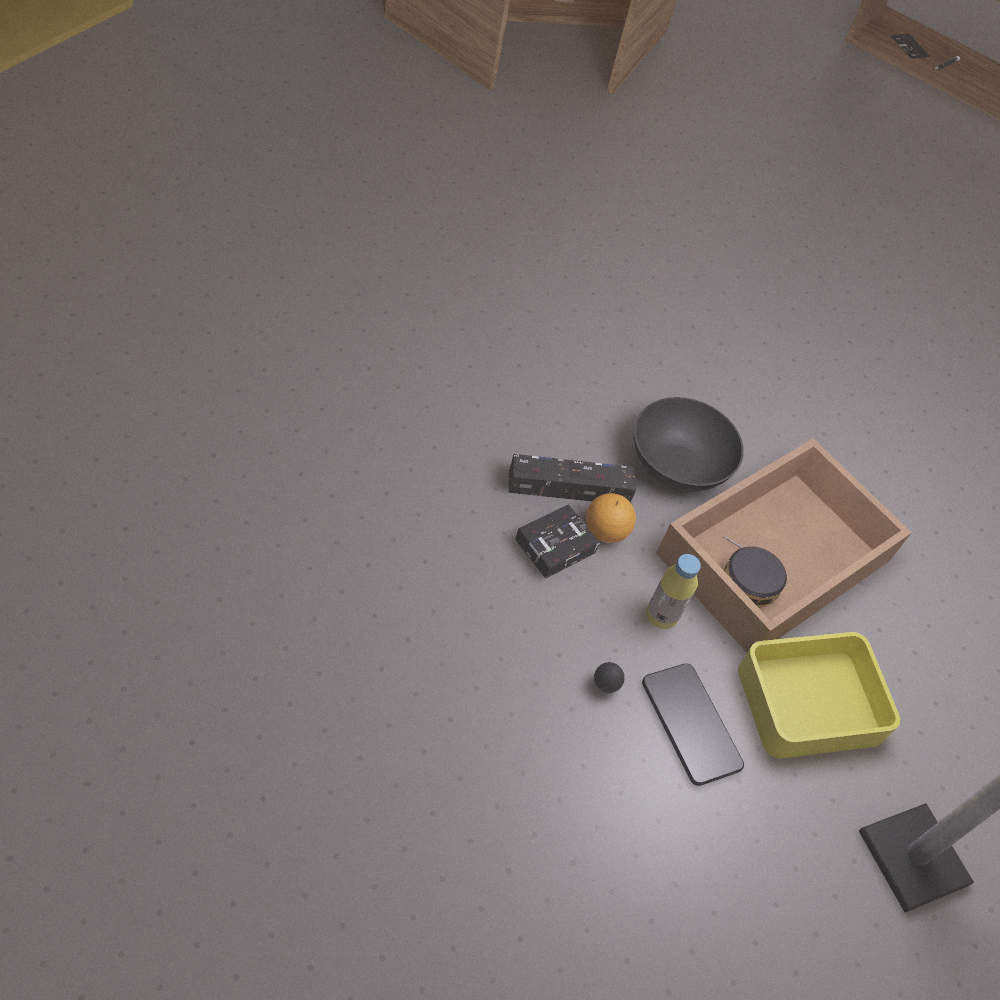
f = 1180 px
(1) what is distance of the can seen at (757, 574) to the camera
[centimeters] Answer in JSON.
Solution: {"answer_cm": 165}
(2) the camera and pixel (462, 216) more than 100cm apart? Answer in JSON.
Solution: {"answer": true}
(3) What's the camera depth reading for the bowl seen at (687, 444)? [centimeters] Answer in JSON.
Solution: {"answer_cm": 182}
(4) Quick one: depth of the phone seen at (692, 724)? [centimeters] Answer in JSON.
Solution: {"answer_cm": 153}
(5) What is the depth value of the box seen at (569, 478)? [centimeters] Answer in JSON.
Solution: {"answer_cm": 170}
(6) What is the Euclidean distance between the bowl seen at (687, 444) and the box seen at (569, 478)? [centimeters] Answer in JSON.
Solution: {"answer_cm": 23}
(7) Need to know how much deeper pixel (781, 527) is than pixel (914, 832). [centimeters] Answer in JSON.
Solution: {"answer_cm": 27}
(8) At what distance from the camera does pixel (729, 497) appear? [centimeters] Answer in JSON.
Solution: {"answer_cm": 168}
